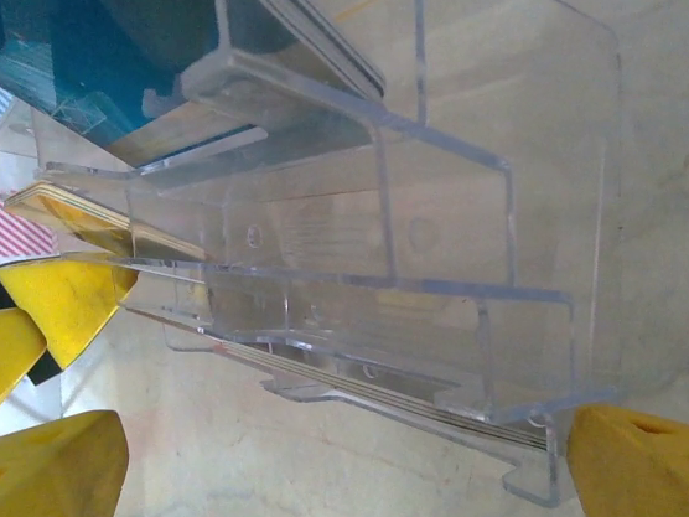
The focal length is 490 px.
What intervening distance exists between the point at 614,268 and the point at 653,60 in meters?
0.04

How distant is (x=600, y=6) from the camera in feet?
0.36

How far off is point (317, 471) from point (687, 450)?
15.9 centimetres

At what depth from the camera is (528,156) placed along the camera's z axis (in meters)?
0.12

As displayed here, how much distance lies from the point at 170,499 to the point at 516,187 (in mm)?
332

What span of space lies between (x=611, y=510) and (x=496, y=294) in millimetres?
57

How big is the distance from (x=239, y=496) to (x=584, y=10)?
263 millimetres

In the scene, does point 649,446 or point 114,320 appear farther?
point 114,320

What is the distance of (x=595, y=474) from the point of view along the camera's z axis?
0.09m

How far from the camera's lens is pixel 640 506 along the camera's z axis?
7.4 centimetres

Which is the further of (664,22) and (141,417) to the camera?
(141,417)

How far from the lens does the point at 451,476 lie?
152 mm

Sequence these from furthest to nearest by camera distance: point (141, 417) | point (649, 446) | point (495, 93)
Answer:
point (141, 417), point (495, 93), point (649, 446)

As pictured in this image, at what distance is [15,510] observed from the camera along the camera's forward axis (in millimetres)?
65

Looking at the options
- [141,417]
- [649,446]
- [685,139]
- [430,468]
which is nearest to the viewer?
[649,446]

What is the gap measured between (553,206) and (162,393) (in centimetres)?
29.9

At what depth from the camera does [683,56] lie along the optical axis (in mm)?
98

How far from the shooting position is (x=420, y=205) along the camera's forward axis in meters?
0.15

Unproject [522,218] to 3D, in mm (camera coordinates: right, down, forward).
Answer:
(46, -10, 126)

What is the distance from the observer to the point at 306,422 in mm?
209

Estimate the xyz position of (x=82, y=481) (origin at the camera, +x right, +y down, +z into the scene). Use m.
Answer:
(-0.044, 0.037, 0.080)

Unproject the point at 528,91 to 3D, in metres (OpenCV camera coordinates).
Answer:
(0.046, -0.042, 0.122)
